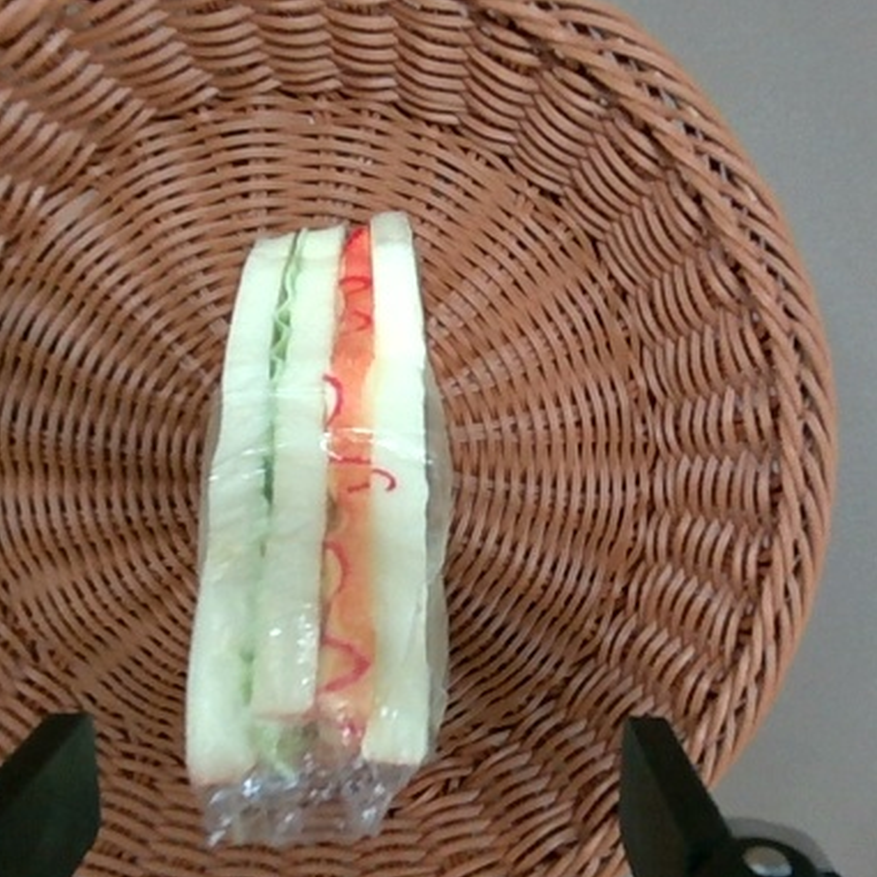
Going by the photo, to move the sandwich to where the round reddish-brown basket at (657, 339) is, would you go right or left?
=> right
To place the round reddish-brown basket at (657, 339) at the sandwich, would a person move it down or up in the picture?
=> down
